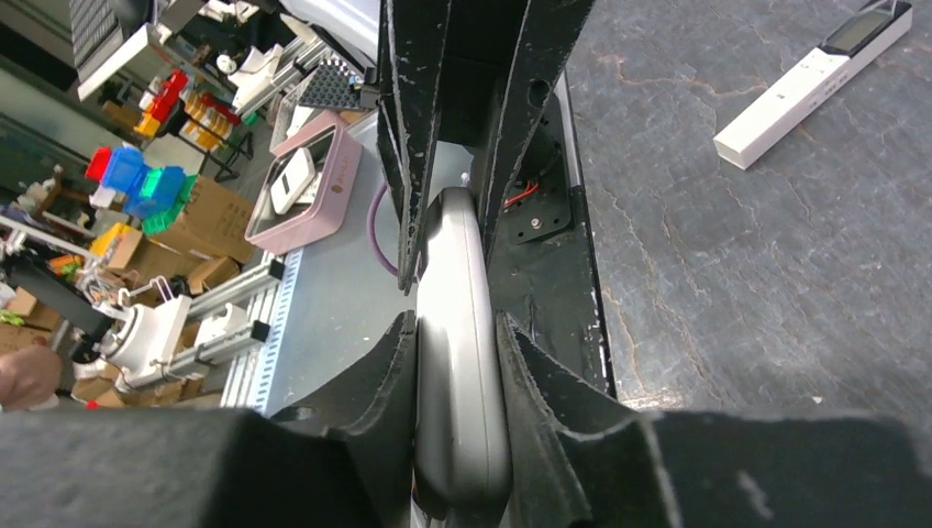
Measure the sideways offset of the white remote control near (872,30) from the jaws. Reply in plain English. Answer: I'd say 303 millimetres right.
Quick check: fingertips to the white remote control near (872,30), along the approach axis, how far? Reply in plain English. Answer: 272 millimetres from the fingertips.
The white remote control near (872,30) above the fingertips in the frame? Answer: Yes.
